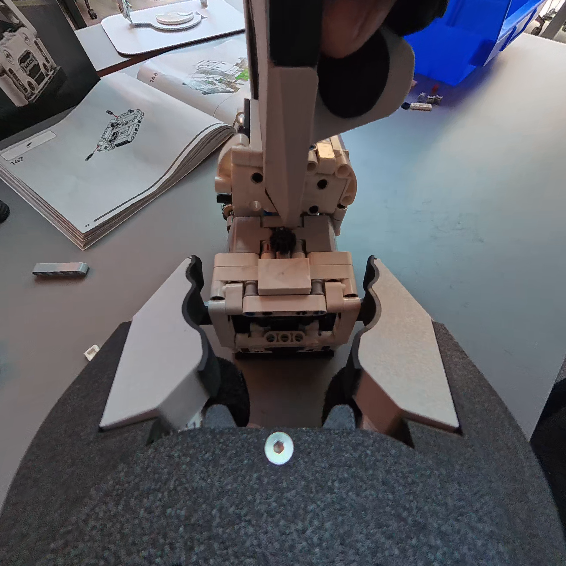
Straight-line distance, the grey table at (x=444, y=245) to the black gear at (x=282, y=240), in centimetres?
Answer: 16.0 cm.
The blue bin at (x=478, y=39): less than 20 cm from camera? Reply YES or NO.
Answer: NO.
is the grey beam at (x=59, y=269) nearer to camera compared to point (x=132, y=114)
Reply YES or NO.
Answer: YES.
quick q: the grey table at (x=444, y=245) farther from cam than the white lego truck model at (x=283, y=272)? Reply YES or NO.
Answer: YES.
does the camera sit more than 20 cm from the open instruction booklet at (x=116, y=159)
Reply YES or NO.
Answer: YES.
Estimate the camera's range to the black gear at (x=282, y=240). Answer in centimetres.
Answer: 12.0 cm.
